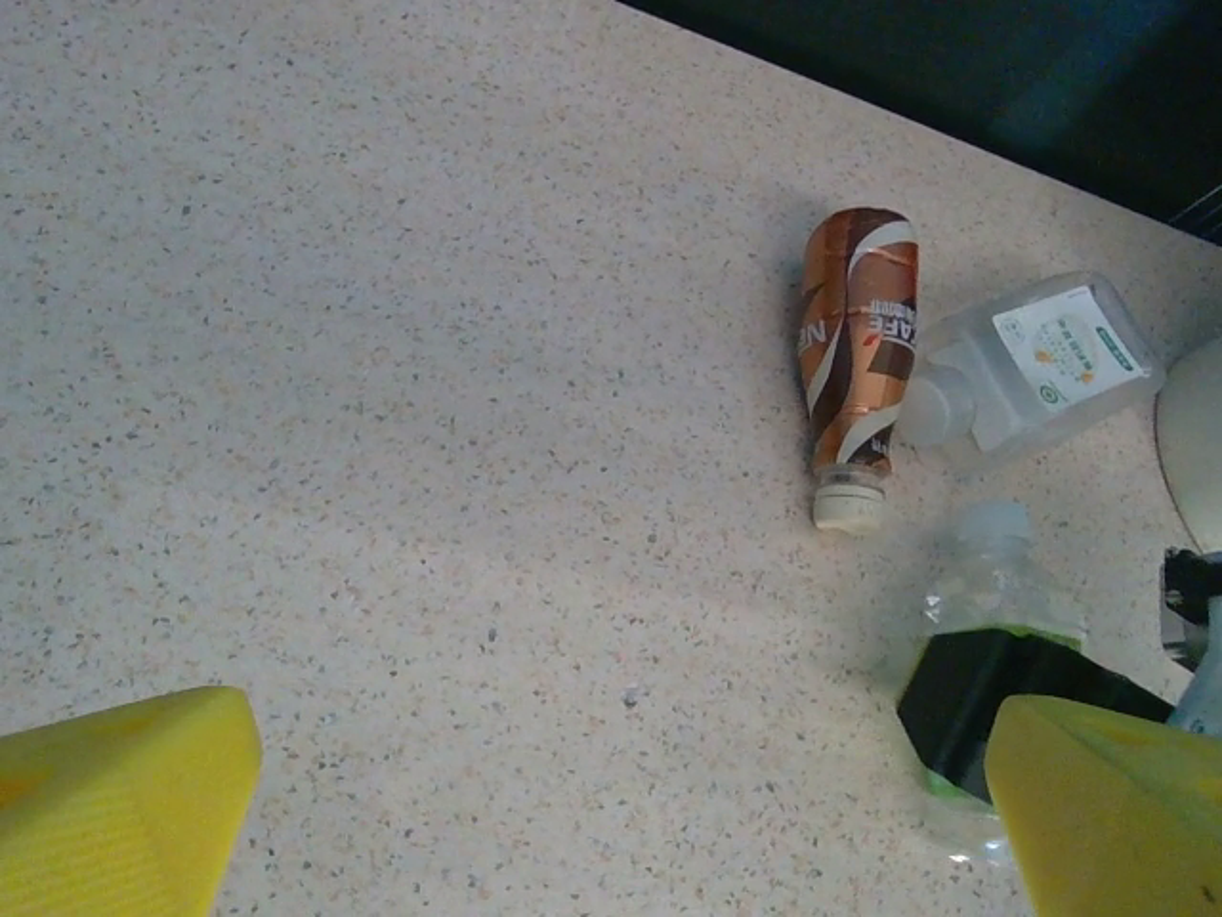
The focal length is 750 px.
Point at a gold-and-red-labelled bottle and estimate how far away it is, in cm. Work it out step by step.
Location: (860, 281)
Edge pixels: (845, 529), (864, 209)
Size in the image = √((864 - 845)² + (529 - 209)²) = 321 px
Physical size ≈ 16.3 cm
Depth = focal length · physical size / size in the image = 750 · 16.3 / 321 = 38.1 cm
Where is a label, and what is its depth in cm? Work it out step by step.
Location: (1062, 342)
Edge pixels: (1044, 300), (1092, 395)
Size in the image = √((1092 - 1044)² + (395 - 300)²) = 106 px
Physical size ≈ 5.9 cm
Depth = focal length · physical size / size in the image = 750 · 5.9 / 106 = 41.7 cm
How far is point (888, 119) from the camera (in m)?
0.51
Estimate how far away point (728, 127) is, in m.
0.46
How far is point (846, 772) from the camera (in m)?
0.33
